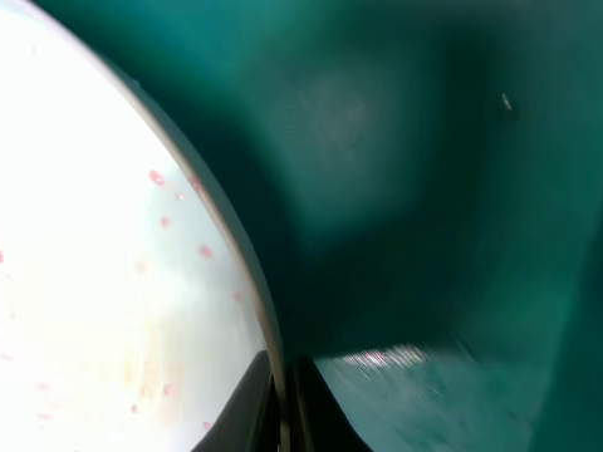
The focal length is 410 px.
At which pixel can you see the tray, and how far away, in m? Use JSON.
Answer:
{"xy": [486, 188], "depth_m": 0.083}

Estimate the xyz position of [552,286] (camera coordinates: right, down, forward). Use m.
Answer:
(0.051, 0.013, 0.086)

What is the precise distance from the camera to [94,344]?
0.119 meters

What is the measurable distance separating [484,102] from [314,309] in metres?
0.059

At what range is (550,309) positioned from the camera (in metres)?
0.087

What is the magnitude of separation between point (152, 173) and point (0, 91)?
0.047m

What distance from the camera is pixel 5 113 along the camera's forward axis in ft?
0.337

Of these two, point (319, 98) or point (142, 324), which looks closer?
point (319, 98)

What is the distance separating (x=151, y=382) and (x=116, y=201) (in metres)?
0.055

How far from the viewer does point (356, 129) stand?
0.283 ft

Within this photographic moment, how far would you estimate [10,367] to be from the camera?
5.04 inches

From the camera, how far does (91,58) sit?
0.311ft

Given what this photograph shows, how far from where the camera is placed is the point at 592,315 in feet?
0.281

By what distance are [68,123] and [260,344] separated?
0.246 ft

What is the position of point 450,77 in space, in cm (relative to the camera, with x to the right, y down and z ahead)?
(2.8, -2.8, 7.8)

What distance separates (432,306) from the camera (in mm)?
94

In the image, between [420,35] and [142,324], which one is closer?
[420,35]

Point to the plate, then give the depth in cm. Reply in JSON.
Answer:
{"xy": [48, 251], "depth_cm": 11.2}
